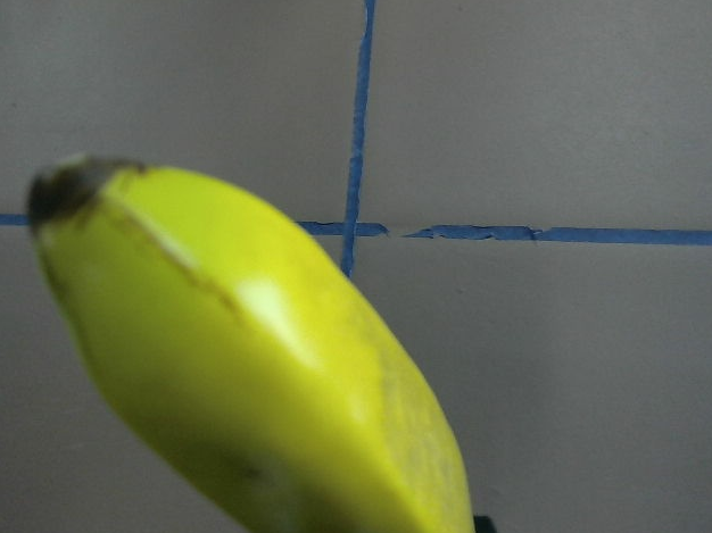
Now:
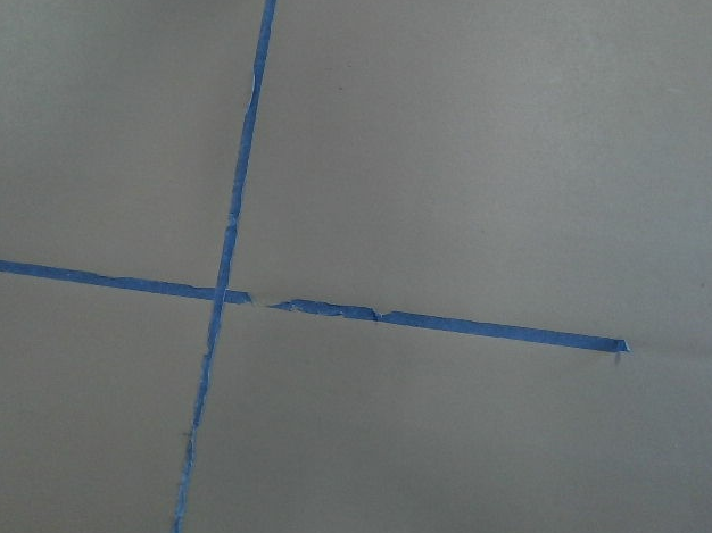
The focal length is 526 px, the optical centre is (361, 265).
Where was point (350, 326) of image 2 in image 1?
[505, 249]
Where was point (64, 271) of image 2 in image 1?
hidden
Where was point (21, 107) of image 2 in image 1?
[122, 66]
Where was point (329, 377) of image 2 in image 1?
[487, 307]
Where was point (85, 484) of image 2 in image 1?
hidden
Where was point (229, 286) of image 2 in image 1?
[359, 220]
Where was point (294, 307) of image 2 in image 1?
[435, 234]
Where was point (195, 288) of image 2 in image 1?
[321, 224]
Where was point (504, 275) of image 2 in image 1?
[679, 177]
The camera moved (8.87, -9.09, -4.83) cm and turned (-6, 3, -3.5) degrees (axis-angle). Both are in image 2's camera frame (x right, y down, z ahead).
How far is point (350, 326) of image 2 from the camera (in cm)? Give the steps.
Match in image 1: (505, 249)
Lens distortion: small
With the camera's turn undone = (505, 249) rotated by (6, -3, 3.5) degrees = (479, 202)
Parallax in x = 479 - 350 = 129 px
Pixels from centre = 479 - 361 = 118 px
Depth = (focal length * move right - pixels from centre * move ahead) / parallax = (526 * 8.87 - 118 * (-4.83)) / 129 = (4665.62 - (-569.94)) / 129 = 5235.56 / 129 = 40.6 cm
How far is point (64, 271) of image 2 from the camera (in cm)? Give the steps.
Match in image 1: hidden, so can't triangulate
Estimated depth: about 44.2 cm
